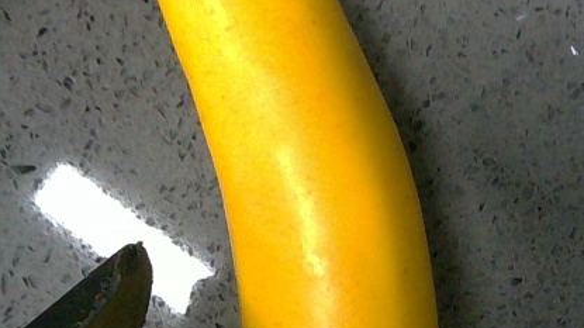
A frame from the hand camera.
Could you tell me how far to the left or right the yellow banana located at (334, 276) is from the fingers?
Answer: 4 millimeters to the left
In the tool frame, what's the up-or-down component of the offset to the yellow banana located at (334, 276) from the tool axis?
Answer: 3 millimeters down
